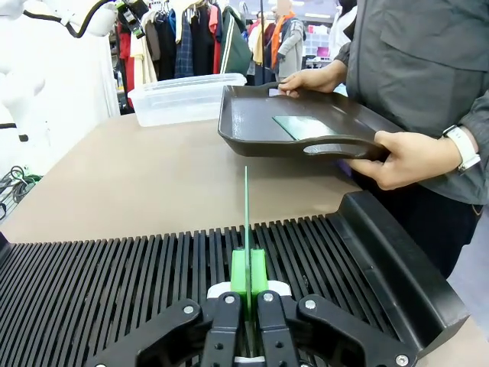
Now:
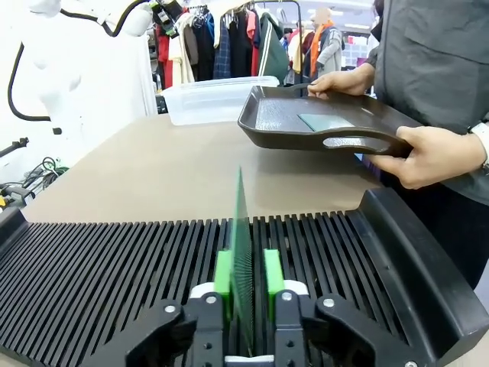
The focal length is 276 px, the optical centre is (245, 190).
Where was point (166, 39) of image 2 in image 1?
[127, 36]
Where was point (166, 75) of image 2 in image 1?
[127, 72]
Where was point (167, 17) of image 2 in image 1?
[133, 17]
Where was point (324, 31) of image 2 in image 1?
[285, 22]
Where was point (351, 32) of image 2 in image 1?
[312, 21]
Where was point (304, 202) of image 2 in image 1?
[285, 206]
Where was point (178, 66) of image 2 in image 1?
[140, 63]
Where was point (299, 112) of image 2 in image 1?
[274, 114]
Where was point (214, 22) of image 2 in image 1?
[176, 17]
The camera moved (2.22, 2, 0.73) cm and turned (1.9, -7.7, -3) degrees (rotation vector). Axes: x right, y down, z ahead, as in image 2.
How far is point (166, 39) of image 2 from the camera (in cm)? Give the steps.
Same point in image 1: (127, 36)
Lens distortion: too large to triangulate
Depth ~ 181.7 cm
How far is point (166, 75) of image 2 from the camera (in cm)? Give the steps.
Same point in image 1: (127, 72)
Lens distortion: too large to triangulate
Depth ~ 193.9 cm
